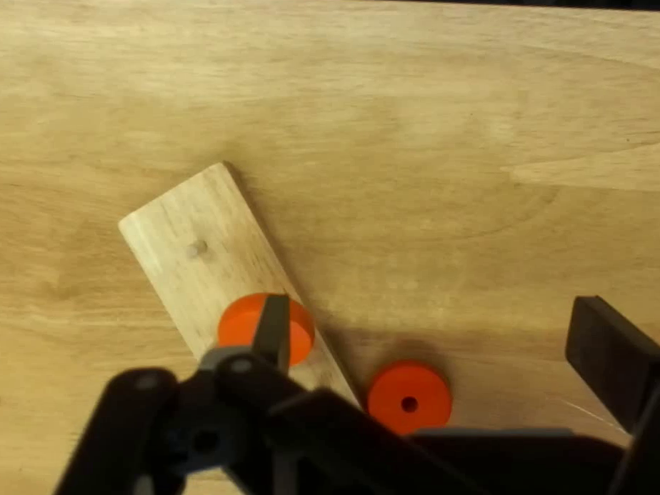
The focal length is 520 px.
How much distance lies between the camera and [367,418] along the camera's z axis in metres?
0.090

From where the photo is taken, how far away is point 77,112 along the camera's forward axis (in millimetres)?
232

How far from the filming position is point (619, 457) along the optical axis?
0.287ft

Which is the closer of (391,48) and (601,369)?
(601,369)

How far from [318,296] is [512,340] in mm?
88

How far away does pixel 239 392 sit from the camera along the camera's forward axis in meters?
0.106

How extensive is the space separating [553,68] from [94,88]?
0.196 m

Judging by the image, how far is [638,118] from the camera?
21.8 centimetres

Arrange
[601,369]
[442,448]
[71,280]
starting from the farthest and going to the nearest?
[71,280] → [601,369] → [442,448]

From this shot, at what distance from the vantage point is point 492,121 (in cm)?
22.2

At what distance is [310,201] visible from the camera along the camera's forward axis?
230 millimetres

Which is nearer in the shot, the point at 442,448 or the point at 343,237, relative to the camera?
the point at 442,448

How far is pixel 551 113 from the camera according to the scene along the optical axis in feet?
0.721

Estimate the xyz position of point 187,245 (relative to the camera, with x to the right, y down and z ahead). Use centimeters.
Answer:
(-6.1, -0.1, 22.3)

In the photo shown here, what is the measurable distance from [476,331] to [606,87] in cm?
11.6

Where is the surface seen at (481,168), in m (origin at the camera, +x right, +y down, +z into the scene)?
(0.065, -0.034, 0.224)

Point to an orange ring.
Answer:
(408,383)

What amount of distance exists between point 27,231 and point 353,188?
0.150m
